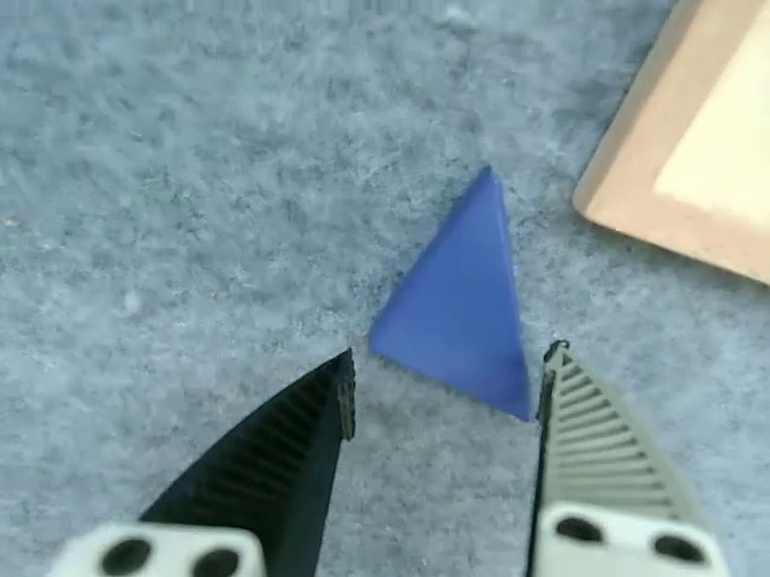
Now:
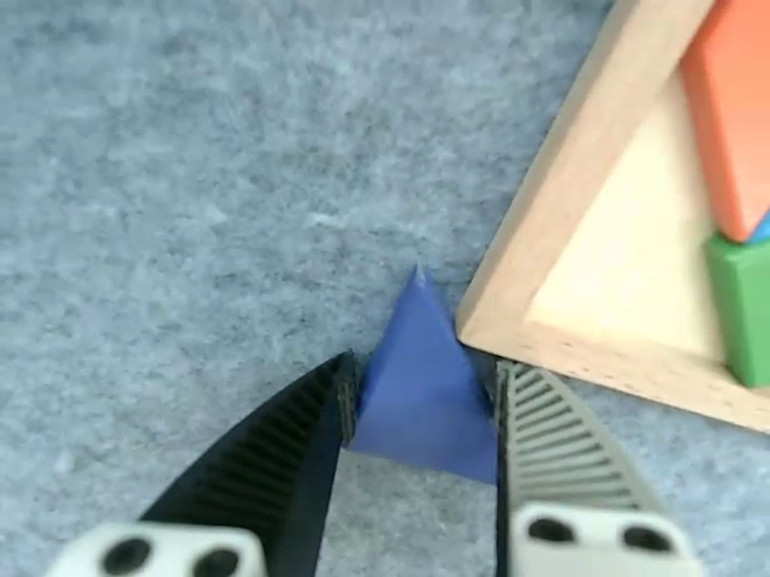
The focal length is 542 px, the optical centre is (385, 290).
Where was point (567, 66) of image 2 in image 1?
out of view
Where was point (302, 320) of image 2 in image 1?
[409, 148]
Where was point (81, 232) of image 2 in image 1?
[192, 20]
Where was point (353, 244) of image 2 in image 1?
[478, 53]
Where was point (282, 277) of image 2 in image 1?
[397, 91]
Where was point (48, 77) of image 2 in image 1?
out of view
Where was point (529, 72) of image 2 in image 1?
out of view
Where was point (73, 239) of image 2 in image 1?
[183, 29]
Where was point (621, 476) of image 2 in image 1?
on the gripper
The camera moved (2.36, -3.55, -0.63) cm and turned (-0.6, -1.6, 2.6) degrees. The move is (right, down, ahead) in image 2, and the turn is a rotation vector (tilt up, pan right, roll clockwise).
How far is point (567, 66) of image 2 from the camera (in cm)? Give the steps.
Same point in image 1: out of view, so can't triangulate
Depth ≈ 8.6 cm
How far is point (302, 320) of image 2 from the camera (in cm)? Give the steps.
Same point in image 1: (409, 148)
Lens distortion: small
With the camera's turn undone = (409, 148) rotated by (0.6, 1.6, -2.6) degrees = (418, 140)
Parallax in y = 140 - 320 = -180 px
Pixels from centre = 140 - 290 = -150 px
Depth = (focal length * move down - pixels from centre * move ahead) / parallax = (542 * (-3.55) - (-150) * (-0.63)) / (-180) = (-1924.1 - 94.5) / (-180) = -2018.6 / (-180) = 11.2 cm
